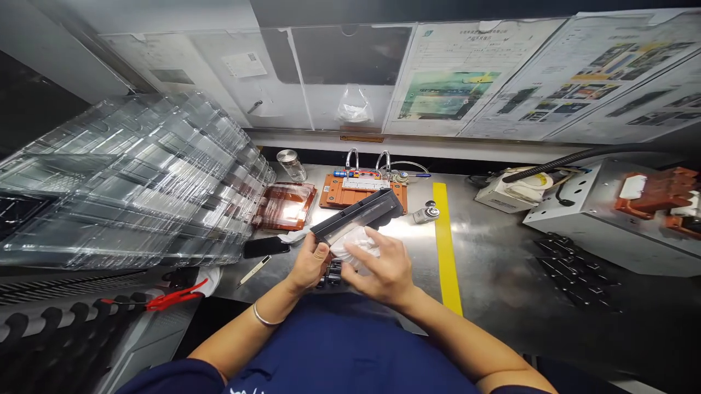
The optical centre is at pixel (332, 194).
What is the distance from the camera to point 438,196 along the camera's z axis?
69.4cm

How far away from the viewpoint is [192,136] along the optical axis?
37.4cm

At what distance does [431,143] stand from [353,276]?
63.7cm

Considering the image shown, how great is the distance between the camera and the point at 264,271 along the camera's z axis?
0.591 metres

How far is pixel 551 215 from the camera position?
1.775ft

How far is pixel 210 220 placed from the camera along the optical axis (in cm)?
43.2

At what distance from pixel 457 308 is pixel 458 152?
0.675m

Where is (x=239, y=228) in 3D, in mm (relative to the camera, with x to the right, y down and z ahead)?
(-307, 151, 571)

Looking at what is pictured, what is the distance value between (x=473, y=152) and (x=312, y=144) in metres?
0.609

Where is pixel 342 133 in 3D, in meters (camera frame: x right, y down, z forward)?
(0.036, -0.271, 0.578)

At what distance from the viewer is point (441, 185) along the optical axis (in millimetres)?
708

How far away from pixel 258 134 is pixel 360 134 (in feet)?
1.268

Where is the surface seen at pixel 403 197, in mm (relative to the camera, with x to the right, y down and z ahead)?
(256, 18, 622)

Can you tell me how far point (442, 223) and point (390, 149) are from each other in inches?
16.25

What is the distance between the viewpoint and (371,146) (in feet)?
2.111

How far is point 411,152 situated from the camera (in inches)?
25.50

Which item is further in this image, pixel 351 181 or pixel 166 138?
pixel 351 181

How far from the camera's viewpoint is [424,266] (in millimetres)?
567

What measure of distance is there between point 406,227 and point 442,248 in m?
0.140

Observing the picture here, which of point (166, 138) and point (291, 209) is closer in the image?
point (166, 138)
